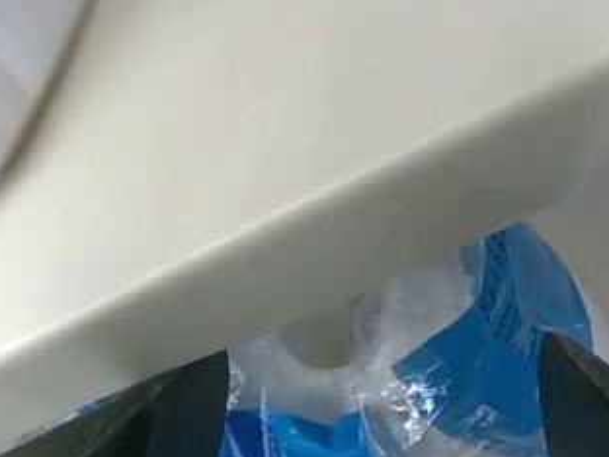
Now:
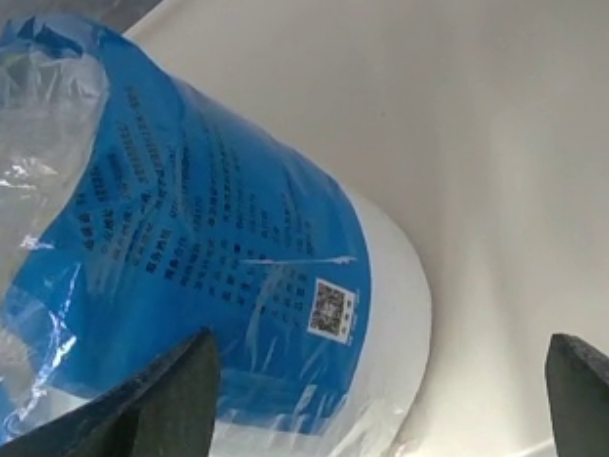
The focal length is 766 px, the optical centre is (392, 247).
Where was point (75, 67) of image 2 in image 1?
moved
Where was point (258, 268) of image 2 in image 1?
moved
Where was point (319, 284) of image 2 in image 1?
moved
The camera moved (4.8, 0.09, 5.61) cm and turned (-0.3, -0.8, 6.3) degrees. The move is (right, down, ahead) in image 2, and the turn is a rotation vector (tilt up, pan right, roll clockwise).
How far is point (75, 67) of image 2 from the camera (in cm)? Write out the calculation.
Same point in image 1: it moved, so can't triangulate
Depth by eye ≈ 14.6 cm
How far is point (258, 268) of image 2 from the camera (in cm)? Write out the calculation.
Same point in image 1: it moved, so can't triangulate
Depth by eye ≈ 16.3 cm
